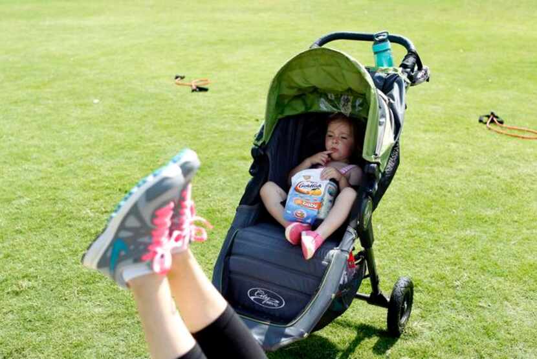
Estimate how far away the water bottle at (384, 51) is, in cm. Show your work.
Edge pixels: (379, 32), (384, 68)
Real size parallel to the image plane: about 20.1 cm
Apparent size = sqrt((384 - 379)^2 + (68 - 32)^2) = 36 px
Focal length: about 600 px
Distance from the camera = focal length * real size / apparent size = 600 * 20.1 / 36 = 335.0 cm
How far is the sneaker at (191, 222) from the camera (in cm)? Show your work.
Edge pixels: (188, 183), (188, 247)
Real size parallel to the image plane: about 20.9 cm
Apparent size = 247 - 183 = 64 px
Distance from the camera = focal length * real size / apparent size = 600 * 20.9 / 64 = 195.9 cm
